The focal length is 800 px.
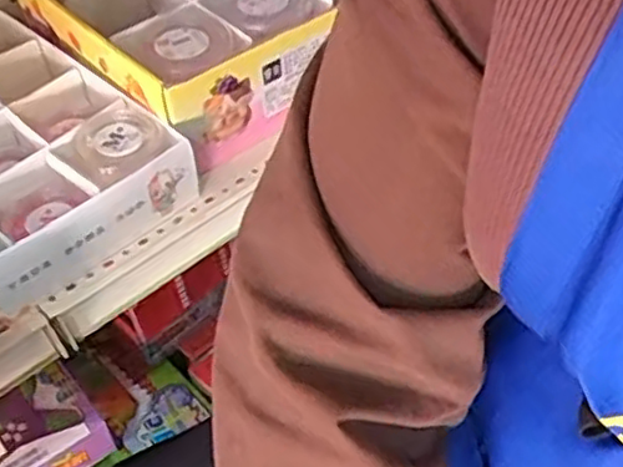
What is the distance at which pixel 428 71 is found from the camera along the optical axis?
0.768 feet

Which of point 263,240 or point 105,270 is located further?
point 105,270

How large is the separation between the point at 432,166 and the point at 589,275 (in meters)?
0.064

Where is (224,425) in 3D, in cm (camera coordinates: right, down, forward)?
(-3.3, 7.4, 31.0)

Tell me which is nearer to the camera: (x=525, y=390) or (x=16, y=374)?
(x=525, y=390)

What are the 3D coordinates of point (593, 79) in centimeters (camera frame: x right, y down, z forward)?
(6.8, -3.7, 19.1)

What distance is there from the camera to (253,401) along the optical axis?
0.307 m

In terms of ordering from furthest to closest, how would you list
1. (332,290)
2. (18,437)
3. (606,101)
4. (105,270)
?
(18,437) > (105,270) > (332,290) > (606,101)

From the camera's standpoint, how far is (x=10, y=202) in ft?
1.890

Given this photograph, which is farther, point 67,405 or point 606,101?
point 67,405

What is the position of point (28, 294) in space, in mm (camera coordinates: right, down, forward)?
(-188, 41, 538)

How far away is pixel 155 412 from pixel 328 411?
0.551 meters

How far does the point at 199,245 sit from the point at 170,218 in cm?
3.0

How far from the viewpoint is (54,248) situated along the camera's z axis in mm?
530

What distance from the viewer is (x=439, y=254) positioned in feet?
0.872

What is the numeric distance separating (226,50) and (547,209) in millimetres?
420

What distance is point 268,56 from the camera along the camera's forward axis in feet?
1.981

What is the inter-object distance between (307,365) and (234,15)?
0.404 metres

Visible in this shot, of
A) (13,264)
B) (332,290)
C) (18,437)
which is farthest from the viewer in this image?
(18,437)

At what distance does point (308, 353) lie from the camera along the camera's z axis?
11.00 inches

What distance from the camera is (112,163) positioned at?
56.0 cm

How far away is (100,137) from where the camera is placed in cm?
58.1

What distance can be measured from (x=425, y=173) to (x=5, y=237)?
390 mm
